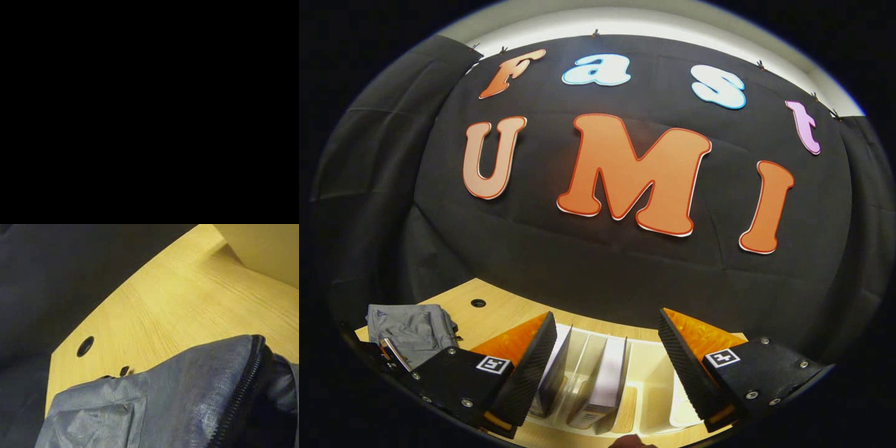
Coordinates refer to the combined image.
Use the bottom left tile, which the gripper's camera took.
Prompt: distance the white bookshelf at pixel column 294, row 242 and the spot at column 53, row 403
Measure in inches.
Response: Approximately 16.7 inches

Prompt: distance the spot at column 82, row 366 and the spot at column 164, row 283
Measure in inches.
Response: Approximately 10.0 inches

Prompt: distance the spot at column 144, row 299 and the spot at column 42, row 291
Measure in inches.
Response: Approximately 10.4 inches

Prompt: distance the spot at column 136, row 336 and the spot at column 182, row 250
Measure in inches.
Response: Approximately 10.9 inches

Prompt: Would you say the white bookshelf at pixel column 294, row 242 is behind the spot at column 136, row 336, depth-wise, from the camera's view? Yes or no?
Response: No

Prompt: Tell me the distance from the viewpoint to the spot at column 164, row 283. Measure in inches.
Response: Approximately 19.2 inches

